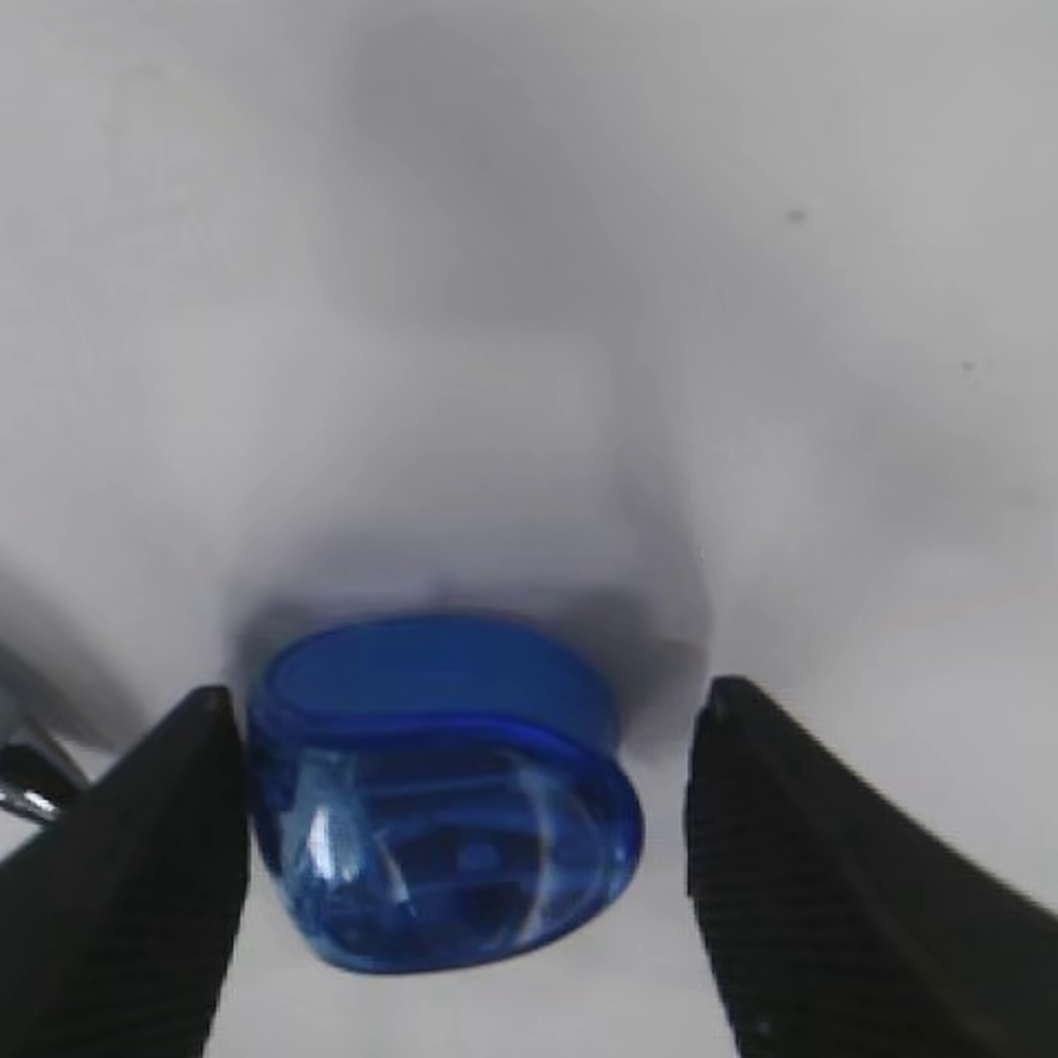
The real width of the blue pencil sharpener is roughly 35 mm.
